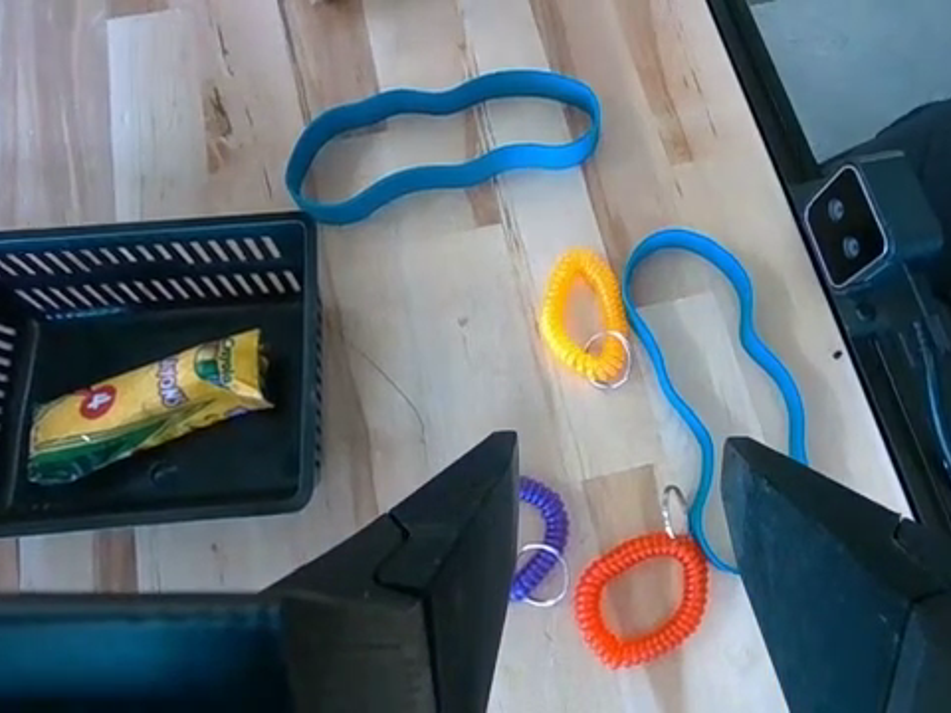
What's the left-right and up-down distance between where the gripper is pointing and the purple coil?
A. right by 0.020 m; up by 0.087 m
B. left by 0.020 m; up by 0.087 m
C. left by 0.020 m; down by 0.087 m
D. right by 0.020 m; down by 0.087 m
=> C
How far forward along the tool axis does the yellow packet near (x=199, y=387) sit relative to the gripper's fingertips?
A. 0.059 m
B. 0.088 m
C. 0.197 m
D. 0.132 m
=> D
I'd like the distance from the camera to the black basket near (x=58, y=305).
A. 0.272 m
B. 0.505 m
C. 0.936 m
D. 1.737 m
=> A
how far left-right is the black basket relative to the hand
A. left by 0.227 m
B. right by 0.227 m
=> A
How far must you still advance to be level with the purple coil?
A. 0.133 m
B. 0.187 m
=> A
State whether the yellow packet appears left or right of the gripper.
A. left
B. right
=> A
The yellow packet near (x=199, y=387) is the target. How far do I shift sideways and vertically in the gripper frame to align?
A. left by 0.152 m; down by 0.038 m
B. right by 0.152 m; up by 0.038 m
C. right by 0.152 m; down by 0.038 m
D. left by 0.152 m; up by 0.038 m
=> A
